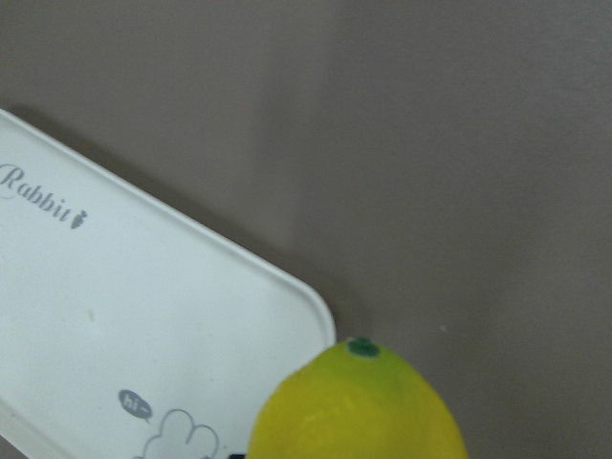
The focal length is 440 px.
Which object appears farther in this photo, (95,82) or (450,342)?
(95,82)

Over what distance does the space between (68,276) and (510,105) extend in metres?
0.301

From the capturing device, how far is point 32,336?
12.87 inches

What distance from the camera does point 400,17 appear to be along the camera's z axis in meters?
0.235

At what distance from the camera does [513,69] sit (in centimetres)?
22.2

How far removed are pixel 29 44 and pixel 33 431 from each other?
28.3cm

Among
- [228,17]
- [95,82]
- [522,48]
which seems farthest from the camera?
[95,82]

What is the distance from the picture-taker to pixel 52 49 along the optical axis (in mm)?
301

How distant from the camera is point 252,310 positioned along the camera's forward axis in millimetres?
272

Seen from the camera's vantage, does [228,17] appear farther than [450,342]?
Yes

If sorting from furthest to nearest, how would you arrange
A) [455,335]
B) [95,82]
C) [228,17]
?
1. [95,82]
2. [228,17]
3. [455,335]

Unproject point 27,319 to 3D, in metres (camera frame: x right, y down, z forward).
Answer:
(-0.207, 0.068, 0.327)

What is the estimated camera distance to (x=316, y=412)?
124 mm

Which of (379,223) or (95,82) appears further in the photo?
(95,82)

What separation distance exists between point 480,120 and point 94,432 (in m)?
0.328

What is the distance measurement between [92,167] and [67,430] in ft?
0.643

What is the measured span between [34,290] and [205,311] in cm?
14.0

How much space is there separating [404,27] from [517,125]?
3.10 inches

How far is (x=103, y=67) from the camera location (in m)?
0.291

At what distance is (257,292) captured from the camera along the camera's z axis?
271 millimetres

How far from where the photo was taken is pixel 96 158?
29.8 cm

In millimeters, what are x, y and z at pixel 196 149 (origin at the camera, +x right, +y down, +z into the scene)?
(-69, -49, 276)

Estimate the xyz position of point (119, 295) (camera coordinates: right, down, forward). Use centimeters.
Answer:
(-12.8, 4.6, 30.1)
